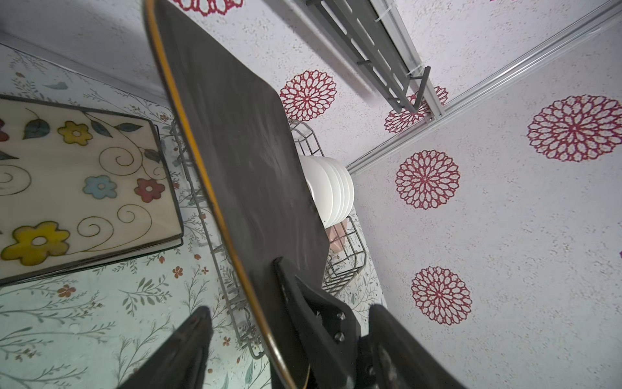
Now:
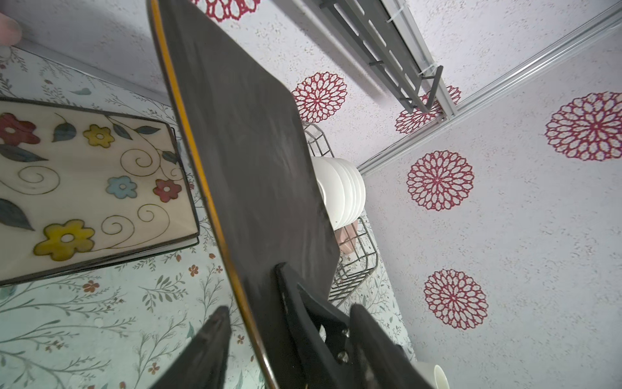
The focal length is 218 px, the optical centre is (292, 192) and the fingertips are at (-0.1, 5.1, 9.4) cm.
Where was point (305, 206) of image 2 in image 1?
[296, 203]
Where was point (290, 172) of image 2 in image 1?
[280, 171]
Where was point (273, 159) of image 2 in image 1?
[263, 158]
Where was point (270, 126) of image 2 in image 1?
[259, 126]
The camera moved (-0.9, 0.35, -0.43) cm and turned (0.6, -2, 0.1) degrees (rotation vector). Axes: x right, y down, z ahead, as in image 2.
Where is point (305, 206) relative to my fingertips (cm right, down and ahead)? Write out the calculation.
Same point in image 1: (296, 203)
Lens distortion: small
Without the rotation = (296, 203) rotated by (-0.6, 2, -0.1) degrees = (304, 205)
Disparity in x = 304 - 305 = -1 px, too small to triangulate
Depth: about 21.0 cm
Right of the camera = (x - centre x) * depth / focal length = (305 - 292) * 21.0 / 218 = 1.3 cm
Down from the camera = (y - centre y) * depth / focal length = (206 - 192) * 21.0 / 218 = 1.3 cm
Offset = (right, down, depth) - fingertips = (1.3, 1.3, 21.0) - (-0.1, 5.1, 9.4) = (1.4, -3.8, 11.6) cm
Would closing now pinch that exact spot? no
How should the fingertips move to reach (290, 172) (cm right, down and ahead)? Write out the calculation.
Same point in image 1: (280, 171)
Lens distortion: small
Without the rotation = (280, 171) rotated by (-0.6, 2, -0.1) degrees = (288, 173)
Disparity in x = 288 - 290 = -2 px, too small to triangulate
Depth: about 19.6 cm
Right of the camera = (x - centre x) * depth / focal length = (290 - 292) * 19.6 / 218 = -0.2 cm
Down from the camera = (y - centre y) * depth / focal length = (172 - 192) * 19.6 / 218 = -1.8 cm
Offset = (right, down, depth) - fingertips = (-0.2, -1.8, 19.6) - (-0.1, 5.1, 9.4) = (-0.1, -6.9, 10.2) cm
Would closing now pinch that exact spot? no
